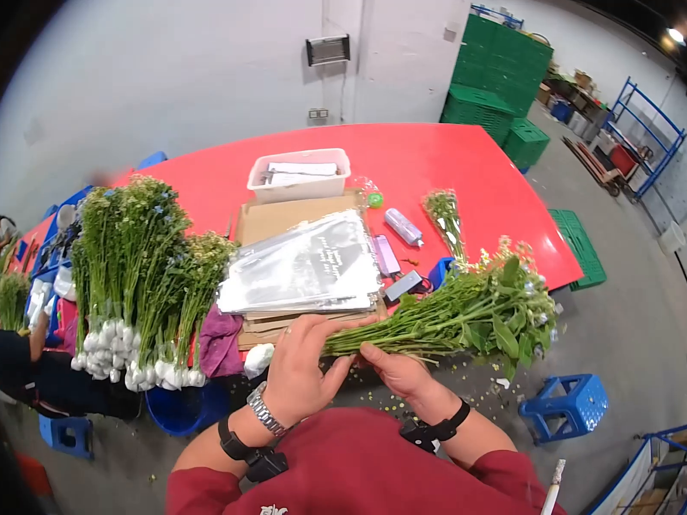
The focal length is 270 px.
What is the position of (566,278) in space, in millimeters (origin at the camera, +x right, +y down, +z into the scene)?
(1398, 116, 1230)

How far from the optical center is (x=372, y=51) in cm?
164.1

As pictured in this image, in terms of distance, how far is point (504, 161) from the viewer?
1.492 meters

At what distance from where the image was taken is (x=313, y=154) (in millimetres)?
1174

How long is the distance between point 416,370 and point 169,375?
2.520 feet

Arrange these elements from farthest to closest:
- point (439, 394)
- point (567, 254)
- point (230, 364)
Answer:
point (567, 254)
point (230, 364)
point (439, 394)

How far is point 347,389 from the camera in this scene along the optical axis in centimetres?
141.1

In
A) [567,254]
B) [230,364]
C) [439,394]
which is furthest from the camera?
[567,254]

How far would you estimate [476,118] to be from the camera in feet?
6.607

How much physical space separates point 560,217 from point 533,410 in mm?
1394

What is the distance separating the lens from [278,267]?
0.807m

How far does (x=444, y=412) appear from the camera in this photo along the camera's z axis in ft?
1.068

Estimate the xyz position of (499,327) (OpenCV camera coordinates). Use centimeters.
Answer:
(17.4, 7.8, 25.2)

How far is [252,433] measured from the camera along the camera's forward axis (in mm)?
262

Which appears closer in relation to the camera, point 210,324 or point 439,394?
point 439,394

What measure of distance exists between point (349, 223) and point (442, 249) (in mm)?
383

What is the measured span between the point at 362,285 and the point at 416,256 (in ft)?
0.918

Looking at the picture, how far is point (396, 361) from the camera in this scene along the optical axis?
1.121ft

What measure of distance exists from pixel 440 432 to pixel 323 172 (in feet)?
3.530

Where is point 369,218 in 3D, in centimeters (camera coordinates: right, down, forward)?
(10.3, -15.5, 104.0)

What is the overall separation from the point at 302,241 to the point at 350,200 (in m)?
0.271

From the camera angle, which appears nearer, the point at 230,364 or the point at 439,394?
the point at 439,394

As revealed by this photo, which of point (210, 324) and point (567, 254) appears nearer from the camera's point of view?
point (210, 324)
